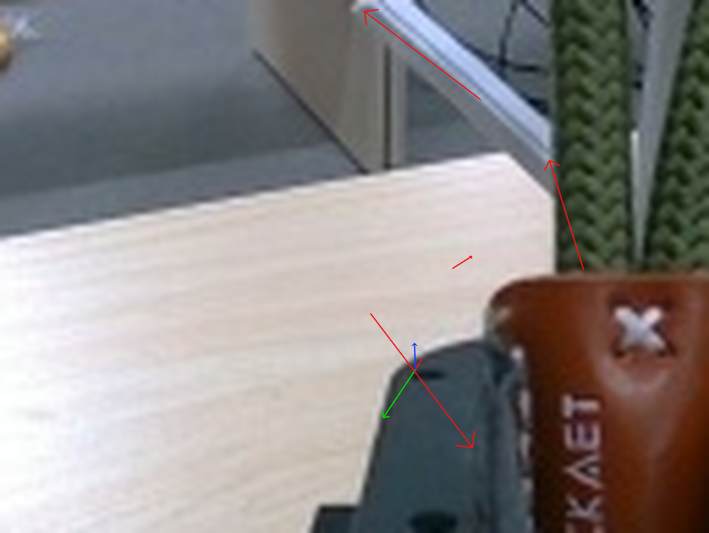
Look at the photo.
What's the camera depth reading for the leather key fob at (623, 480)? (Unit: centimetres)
9.4

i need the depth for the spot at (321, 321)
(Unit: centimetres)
40.6

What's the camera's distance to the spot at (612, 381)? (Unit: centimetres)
9.4

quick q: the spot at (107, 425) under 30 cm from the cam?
no

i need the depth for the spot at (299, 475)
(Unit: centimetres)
34.0

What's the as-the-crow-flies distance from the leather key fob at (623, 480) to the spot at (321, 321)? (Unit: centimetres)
31.3

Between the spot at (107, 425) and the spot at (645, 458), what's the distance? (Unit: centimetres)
28.4

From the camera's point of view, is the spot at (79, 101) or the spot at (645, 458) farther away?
spot at (79, 101)

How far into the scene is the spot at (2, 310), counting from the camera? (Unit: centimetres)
41.3

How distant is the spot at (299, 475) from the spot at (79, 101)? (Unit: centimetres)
183.2

